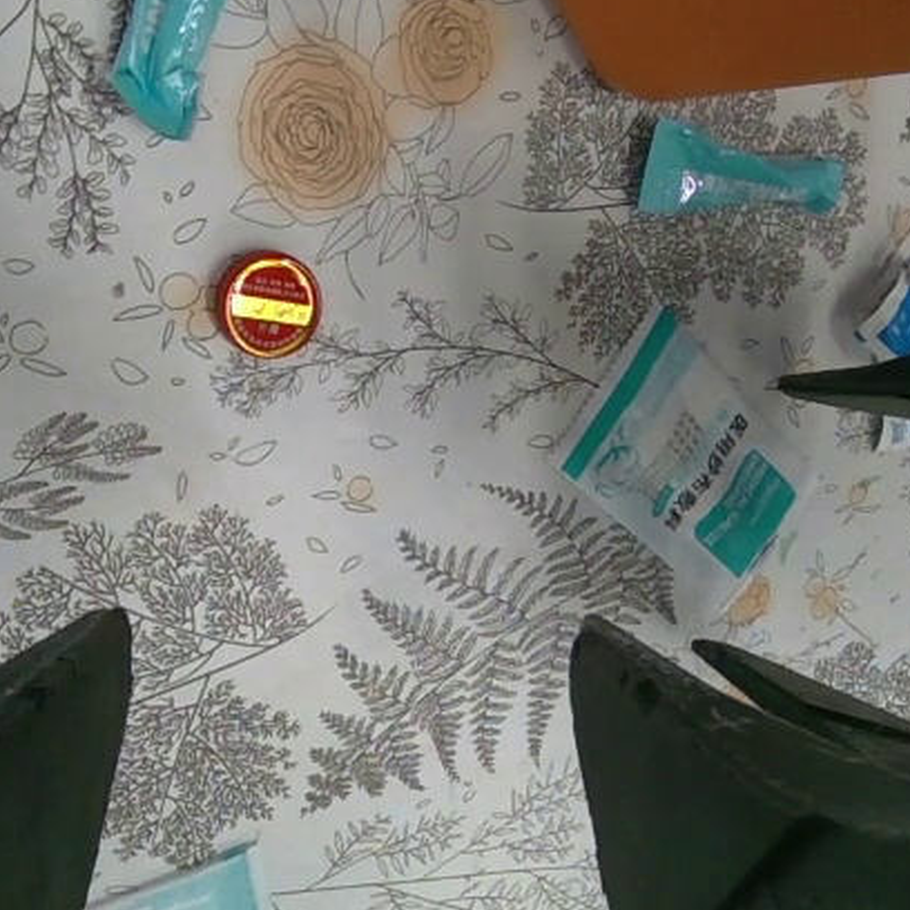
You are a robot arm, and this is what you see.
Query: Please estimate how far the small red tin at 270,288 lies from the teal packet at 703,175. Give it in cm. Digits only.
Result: 13.2
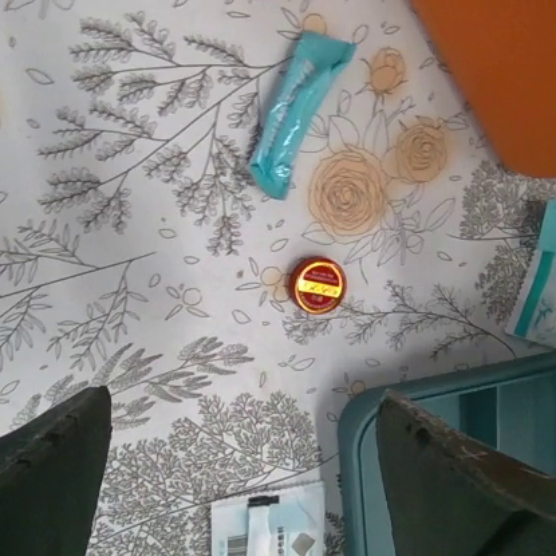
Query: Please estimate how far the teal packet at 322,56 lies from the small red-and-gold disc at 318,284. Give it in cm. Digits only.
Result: 9.6
